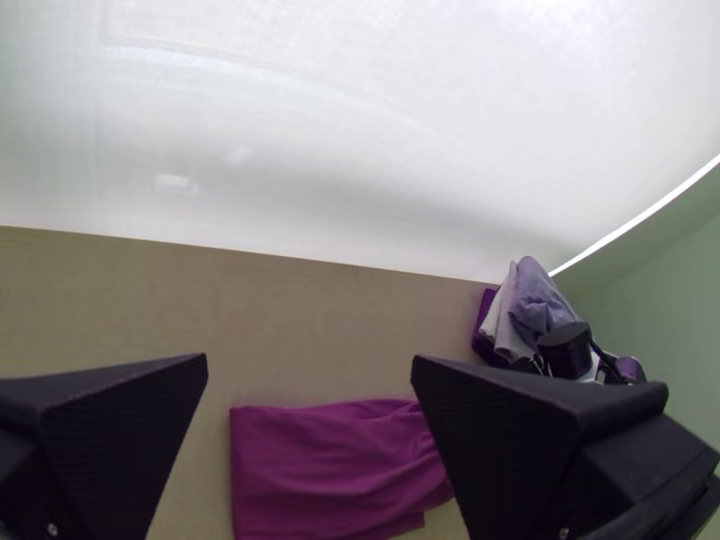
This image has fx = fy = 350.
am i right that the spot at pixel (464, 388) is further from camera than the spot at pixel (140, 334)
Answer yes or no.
no

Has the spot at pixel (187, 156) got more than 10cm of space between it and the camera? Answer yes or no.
yes

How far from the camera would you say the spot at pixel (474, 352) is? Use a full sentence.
The distance from the camera to the spot at pixel (474, 352) is 62.8cm.

